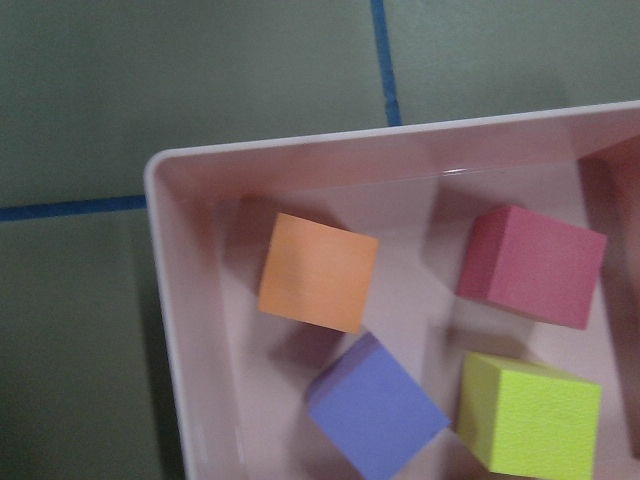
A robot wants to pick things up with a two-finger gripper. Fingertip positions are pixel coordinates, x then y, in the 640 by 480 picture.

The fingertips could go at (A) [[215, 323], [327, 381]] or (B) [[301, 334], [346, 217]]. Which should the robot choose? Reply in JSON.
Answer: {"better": "B", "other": "misses"}

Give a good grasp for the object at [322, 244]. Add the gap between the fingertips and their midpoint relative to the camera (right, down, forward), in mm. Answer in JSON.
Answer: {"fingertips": [[253, 258], [379, 288]], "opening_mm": 86, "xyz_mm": [-2, 20, 308]}

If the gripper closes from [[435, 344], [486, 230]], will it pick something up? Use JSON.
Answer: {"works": false, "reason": "finger_hits_object"}

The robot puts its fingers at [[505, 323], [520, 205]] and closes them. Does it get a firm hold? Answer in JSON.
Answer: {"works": true}

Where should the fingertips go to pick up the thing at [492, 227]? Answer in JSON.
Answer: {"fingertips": [[487, 322], [553, 213]]}

